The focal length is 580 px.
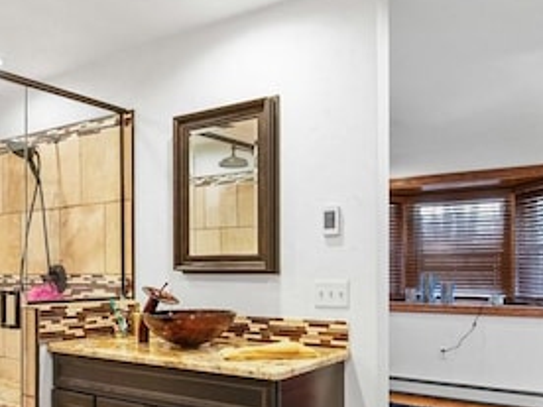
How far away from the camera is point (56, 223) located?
10.7 ft

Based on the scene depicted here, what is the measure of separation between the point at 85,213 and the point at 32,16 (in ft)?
3.37

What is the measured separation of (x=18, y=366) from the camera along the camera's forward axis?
276 centimetres

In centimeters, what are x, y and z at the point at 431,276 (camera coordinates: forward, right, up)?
(583, 158, -75)

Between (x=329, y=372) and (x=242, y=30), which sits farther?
(x=242, y=30)

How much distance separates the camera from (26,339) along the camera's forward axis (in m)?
2.65

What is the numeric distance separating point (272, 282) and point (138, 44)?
1482 millimetres

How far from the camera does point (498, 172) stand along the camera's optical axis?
17.7 feet

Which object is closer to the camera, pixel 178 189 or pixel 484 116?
pixel 178 189

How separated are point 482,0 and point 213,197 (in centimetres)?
150

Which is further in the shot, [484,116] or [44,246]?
[484,116]

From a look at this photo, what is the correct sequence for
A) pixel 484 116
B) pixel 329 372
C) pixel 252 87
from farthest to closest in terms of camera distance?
pixel 484 116 > pixel 252 87 > pixel 329 372

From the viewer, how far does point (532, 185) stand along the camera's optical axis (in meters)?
5.42

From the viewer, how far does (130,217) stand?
122 inches

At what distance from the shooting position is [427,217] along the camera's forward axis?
594 cm

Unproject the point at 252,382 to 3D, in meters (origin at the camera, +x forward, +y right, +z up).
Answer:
(1.99, -0.07, -0.64)

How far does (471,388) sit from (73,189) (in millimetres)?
4073

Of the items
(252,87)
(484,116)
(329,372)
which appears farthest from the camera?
(484,116)

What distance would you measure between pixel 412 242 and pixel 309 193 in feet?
12.1

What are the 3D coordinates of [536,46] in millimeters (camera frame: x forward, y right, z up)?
(3329, 1411, 827)

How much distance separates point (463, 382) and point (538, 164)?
208cm

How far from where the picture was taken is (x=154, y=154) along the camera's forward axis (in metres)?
3.05

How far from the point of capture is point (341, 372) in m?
2.38
